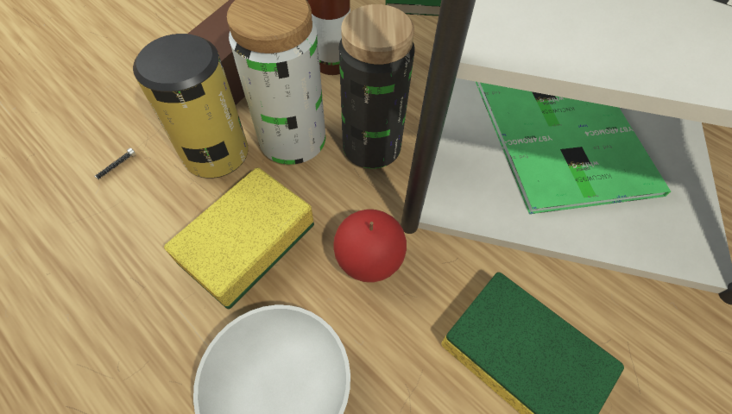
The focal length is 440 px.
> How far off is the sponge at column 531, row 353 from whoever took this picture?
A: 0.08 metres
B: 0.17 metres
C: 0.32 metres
C: 0.32 metres
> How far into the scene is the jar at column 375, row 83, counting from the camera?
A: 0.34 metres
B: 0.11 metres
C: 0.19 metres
A: 0.34 metres
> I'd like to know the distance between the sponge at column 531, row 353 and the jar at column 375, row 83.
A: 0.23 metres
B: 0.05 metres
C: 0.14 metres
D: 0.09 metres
A: 0.23 metres
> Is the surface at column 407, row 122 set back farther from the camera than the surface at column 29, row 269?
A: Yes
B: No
A: Yes
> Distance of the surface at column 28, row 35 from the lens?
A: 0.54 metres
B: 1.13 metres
A: 0.54 metres
